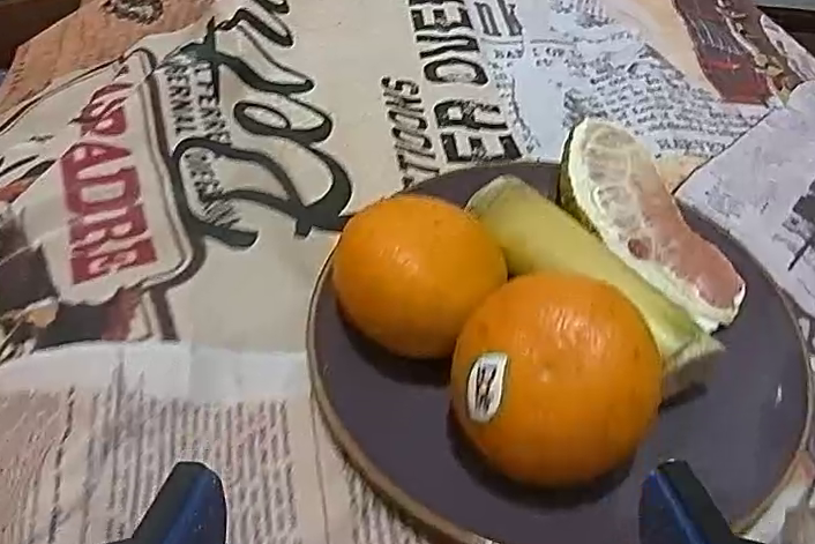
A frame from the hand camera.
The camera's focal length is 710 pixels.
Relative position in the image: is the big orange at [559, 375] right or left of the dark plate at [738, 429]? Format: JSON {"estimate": "left"}
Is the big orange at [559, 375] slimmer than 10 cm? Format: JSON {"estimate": true}
